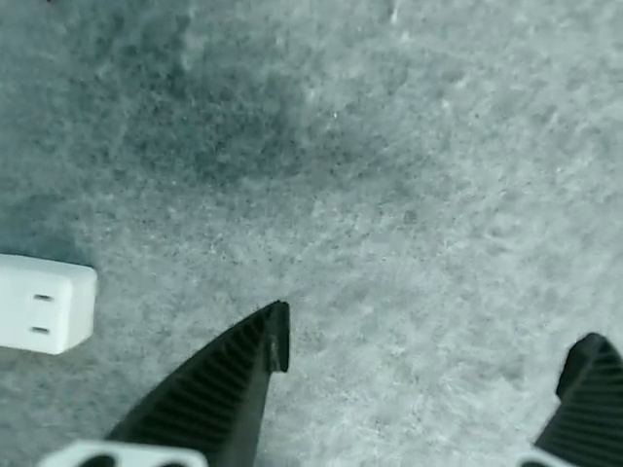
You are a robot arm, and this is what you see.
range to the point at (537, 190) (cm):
17
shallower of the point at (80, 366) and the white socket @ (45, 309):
white socket @ (45, 309)
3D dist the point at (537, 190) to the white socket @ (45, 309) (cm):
18
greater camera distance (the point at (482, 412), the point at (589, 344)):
point at (482, 412)
